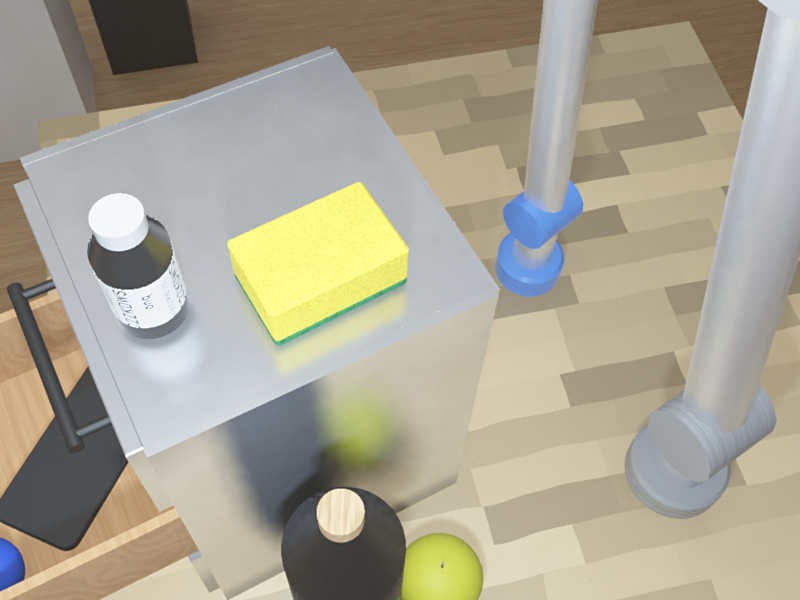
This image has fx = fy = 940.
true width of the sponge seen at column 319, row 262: 3 inches
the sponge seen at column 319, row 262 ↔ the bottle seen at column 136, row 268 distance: 4 inches
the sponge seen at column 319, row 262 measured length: 4 inches
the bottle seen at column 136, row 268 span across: 2 inches
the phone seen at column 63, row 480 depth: 31 inches
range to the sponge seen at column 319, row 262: 23 inches
